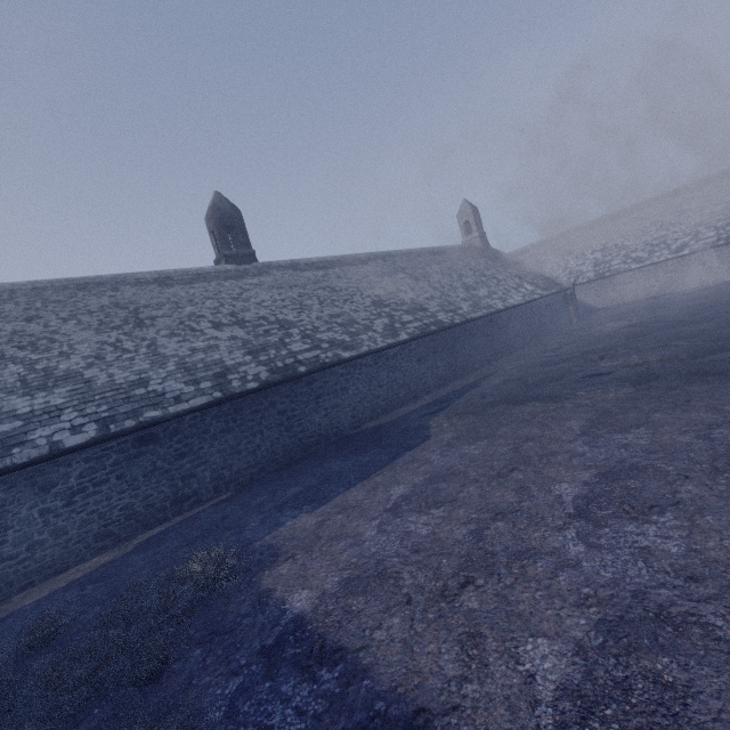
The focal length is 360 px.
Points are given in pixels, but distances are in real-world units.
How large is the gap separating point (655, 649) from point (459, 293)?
69.7 feet

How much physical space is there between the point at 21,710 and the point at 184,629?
1755mm

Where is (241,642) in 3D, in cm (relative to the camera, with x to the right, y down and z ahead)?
(-165, 371, 488)

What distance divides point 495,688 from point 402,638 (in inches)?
45.6

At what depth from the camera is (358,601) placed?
501 centimetres

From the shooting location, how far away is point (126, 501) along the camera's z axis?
9820mm

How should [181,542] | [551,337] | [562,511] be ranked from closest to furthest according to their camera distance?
[562,511], [181,542], [551,337]

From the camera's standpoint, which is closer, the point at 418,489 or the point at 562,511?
the point at 562,511

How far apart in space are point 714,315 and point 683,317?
1598 millimetres

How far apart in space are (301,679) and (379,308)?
16393 mm

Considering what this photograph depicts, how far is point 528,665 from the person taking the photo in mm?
3500

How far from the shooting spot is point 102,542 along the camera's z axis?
9.41 meters

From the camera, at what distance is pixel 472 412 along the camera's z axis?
41.2 feet

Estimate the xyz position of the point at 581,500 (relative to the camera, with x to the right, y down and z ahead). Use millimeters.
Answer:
(3470, 2170, 5859)

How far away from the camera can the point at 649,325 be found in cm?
1914

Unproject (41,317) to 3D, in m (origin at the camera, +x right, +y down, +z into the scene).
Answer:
(-11.24, -1.65, 12.69)

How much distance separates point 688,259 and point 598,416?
31851mm

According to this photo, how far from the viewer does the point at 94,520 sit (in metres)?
9.36

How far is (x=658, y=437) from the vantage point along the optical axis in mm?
7156

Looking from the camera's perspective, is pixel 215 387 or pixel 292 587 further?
pixel 215 387

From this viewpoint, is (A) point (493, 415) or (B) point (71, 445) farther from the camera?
(A) point (493, 415)

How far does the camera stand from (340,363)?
14555 millimetres

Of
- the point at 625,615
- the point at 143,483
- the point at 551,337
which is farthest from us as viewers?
the point at 551,337
